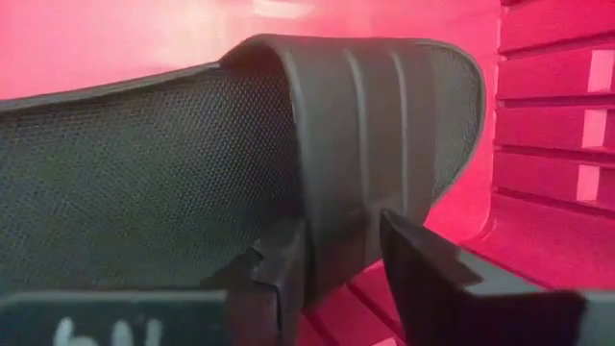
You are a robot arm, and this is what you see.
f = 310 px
Using the camera on my hand, how far up or down is the ribbed strap near x=342, y=239 from where I point (cm)?
=> down: 0.4 cm
